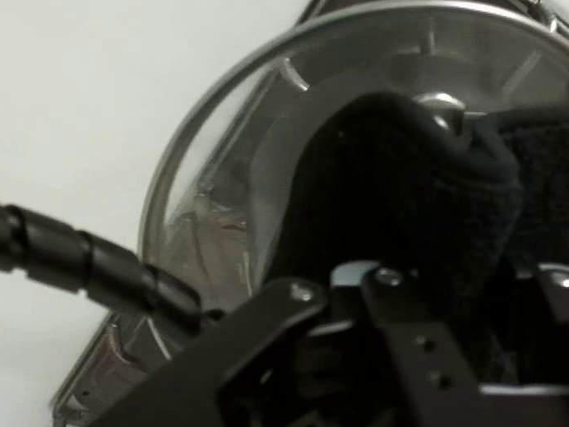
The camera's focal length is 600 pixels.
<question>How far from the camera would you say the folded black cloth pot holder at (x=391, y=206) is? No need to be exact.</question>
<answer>14cm</answer>
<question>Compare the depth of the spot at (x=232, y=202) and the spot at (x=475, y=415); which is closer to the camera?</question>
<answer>the spot at (x=475, y=415)</answer>
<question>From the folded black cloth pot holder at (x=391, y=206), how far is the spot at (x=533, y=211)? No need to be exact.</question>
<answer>4cm</answer>
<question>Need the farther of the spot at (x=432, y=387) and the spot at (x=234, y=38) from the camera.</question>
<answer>the spot at (x=234, y=38)</answer>
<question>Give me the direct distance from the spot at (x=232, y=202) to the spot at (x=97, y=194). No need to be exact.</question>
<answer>8cm</answer>
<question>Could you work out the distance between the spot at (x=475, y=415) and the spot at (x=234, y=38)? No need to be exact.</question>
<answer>28cm</answer>
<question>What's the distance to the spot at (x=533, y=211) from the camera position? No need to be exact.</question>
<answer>15cm</answer>
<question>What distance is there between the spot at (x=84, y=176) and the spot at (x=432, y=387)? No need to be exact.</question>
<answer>31cm</answer>
